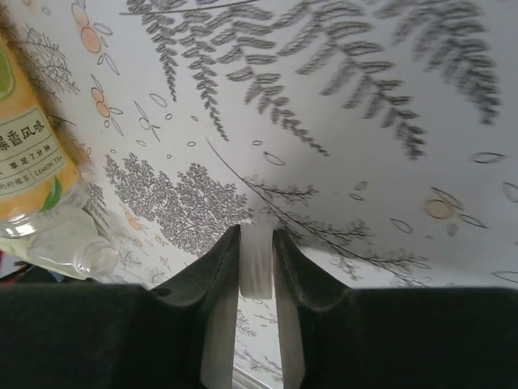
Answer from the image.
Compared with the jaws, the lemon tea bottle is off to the left.
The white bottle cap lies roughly 1.3cm from the fingertips.
